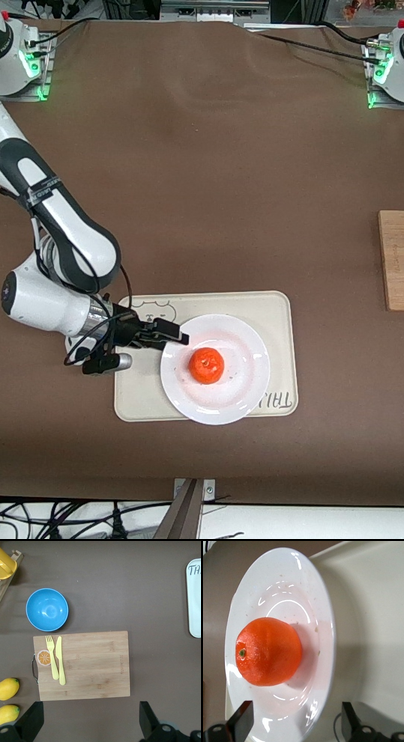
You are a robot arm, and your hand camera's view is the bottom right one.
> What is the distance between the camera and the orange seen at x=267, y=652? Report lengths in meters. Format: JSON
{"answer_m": 0.161}
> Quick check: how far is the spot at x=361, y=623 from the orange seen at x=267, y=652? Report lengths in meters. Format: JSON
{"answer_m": 0.085}
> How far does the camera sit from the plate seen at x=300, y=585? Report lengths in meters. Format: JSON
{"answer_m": 0.185}
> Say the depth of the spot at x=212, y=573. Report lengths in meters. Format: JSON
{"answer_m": 0.487}
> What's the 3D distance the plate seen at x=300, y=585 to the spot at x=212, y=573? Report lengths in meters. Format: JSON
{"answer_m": 0.403}
